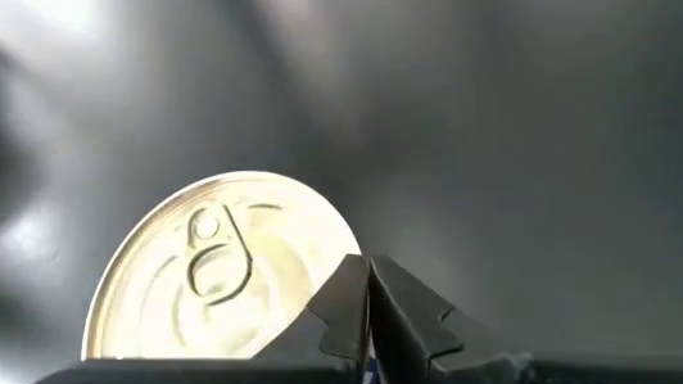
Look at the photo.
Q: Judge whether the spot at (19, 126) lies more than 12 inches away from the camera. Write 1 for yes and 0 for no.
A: 0
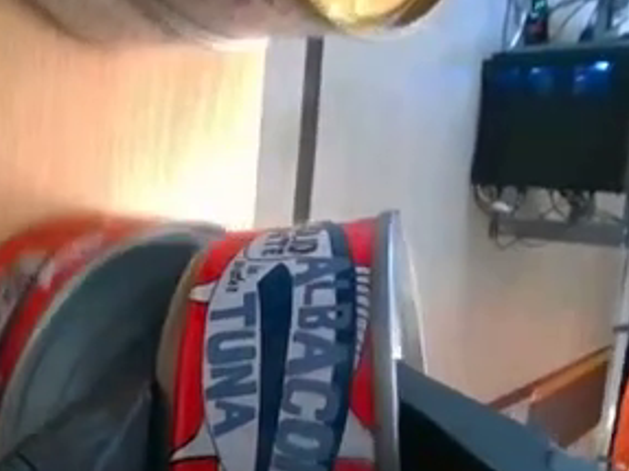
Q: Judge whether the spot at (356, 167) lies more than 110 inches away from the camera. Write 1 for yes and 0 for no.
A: 0
